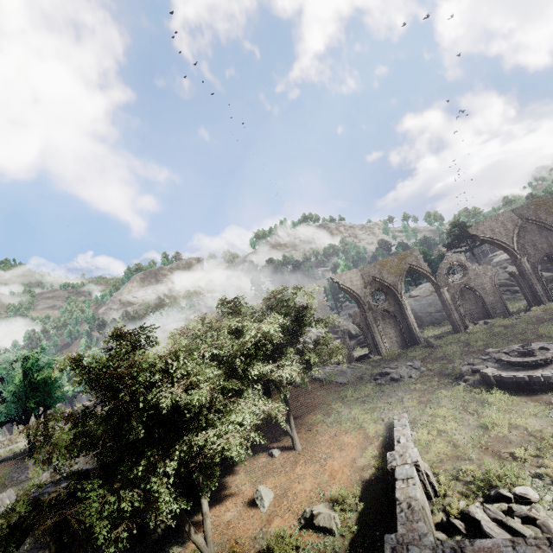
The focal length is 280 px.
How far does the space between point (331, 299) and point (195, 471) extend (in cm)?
6073

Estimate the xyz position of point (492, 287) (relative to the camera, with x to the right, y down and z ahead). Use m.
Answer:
(21.77, 1.09, 27.81)

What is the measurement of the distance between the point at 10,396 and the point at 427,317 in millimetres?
50598

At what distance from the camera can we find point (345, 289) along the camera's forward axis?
102 ft

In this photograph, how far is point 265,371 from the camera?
15.2 m

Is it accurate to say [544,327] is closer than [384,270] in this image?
Yes

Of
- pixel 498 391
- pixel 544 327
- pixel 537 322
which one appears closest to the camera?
pixel 498 391

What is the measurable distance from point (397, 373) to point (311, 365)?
8689 mm

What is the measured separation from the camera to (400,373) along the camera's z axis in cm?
2164

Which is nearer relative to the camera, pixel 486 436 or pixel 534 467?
pixel 534 467

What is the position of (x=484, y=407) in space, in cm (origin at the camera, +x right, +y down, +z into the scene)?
(1117, 703, 1486)

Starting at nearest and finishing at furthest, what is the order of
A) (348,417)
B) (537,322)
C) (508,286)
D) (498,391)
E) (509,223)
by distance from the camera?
(498,391) → (348,417) → (537,322) → (509,223) → (508,286)

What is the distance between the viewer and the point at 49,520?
24.8 feet

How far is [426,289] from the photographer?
4425 centimetres

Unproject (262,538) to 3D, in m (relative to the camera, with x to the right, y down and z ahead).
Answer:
(-0.60, 10.99, 11.59)

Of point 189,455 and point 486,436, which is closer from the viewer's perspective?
point 189,455

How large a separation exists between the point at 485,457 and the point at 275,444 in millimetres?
11543

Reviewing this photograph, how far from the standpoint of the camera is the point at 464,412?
1523 cm

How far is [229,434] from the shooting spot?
9695 millimetres

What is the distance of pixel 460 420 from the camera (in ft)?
47.5

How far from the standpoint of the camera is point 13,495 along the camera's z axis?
67.5 ft

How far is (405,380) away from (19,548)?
21.9 meters

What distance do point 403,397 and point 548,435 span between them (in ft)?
25.9
